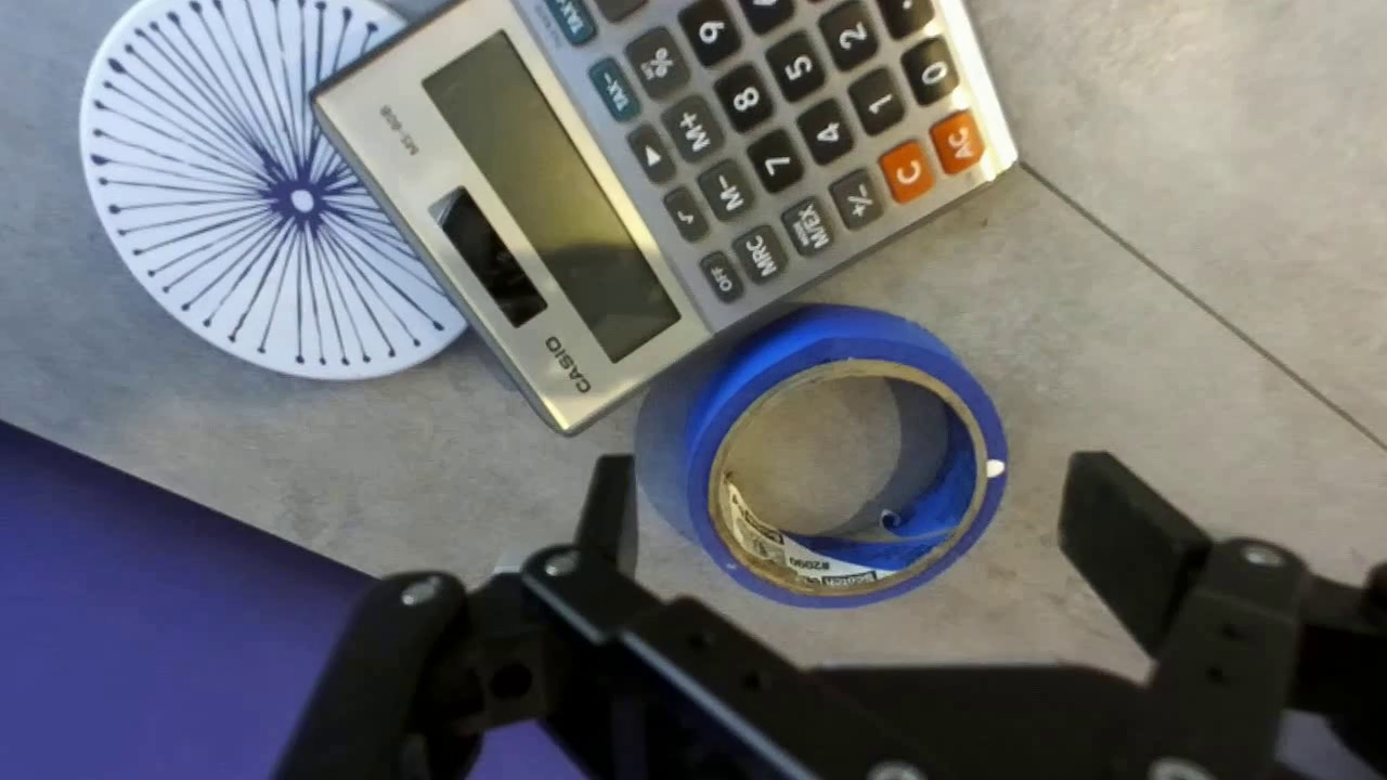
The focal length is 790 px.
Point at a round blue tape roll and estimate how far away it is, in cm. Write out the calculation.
Pixel: (835, 342)
Opposite edges: (717, 561), (958, 361)
Apparent size = √((958 − 717)² + (561 − 361)²) = 313 px
Real size ≈ 9.0 cm
Distance from the camera = focal length × real size ÷ apparent size = 790 × 9.0 ÷ 313 = 22.7 cm
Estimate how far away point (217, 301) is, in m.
0.21
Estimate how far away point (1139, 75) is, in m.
0.20
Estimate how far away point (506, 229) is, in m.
0.19
